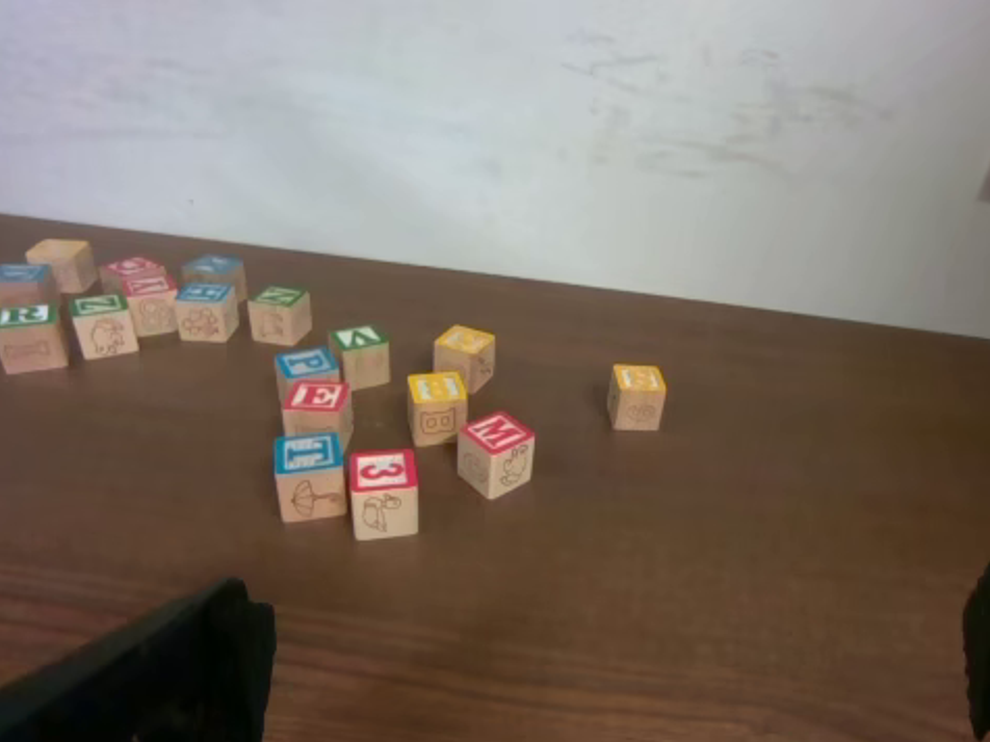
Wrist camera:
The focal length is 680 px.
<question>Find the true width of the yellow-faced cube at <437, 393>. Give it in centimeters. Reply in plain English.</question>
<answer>The yellow-faced cube at <437, 393> measures 3.1 centimetres across.</answer>
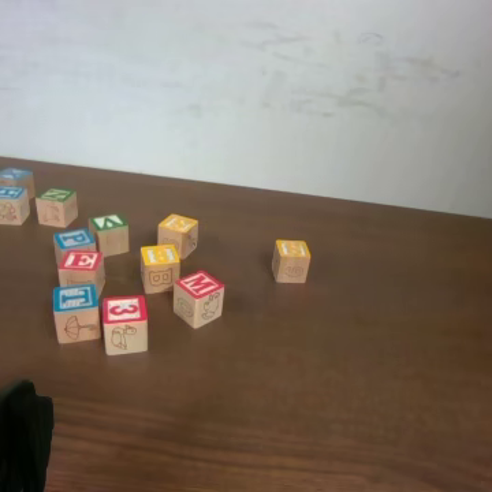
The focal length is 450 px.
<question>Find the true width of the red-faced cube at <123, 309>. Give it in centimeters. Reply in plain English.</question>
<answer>The red-faced cube at <123, 309> measures 2.9 centimetres across.</answer>
